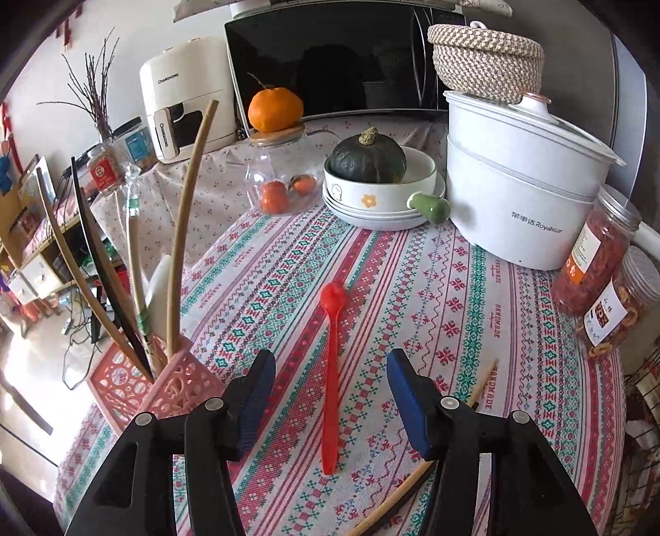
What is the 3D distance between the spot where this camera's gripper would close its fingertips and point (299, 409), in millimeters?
87

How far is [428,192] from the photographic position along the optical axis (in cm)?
26.9

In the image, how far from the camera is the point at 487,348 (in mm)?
196

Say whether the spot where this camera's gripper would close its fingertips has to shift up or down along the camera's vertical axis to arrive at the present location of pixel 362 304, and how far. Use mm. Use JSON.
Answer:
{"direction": "up", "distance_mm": 22}

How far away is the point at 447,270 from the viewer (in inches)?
10.29

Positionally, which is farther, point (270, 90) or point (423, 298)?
point (270, 90)

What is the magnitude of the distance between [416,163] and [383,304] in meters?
0.20

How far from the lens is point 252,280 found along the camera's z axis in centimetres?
28.7

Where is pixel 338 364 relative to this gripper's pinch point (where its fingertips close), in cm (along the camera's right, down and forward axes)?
(0.5, 2.6, 8.0)

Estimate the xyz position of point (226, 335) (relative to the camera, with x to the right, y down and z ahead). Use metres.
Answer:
(-0.107, 0.046, 0.239)

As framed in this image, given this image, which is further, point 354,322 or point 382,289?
point 382,289

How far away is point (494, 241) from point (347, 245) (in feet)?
0.58

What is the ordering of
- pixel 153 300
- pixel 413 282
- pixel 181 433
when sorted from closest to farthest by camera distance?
pixel 181 433
pixel 153 300
pixel 413 282

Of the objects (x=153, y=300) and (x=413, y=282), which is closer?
(x=153, y=300)

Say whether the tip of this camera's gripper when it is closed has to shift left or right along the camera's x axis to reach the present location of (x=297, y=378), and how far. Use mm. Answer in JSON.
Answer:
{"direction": "left", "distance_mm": 30}

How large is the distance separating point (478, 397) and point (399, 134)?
50.0 cm

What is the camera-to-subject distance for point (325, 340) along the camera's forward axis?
226 millimetres

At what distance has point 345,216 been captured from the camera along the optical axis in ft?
0.99

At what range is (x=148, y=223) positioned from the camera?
52.0cm

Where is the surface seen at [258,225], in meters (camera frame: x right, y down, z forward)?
(-0.111, -0.098, 0.365)

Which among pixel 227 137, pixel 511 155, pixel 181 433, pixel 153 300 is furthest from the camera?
pixel 227 137

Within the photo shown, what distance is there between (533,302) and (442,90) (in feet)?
1.36

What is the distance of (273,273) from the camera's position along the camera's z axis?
0.29 metres

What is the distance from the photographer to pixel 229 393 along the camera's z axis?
8.2 cm

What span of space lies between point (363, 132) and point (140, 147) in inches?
21.93

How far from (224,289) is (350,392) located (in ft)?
0.61

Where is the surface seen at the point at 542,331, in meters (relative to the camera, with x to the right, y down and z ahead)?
(0.215, 0.042, 0.192)
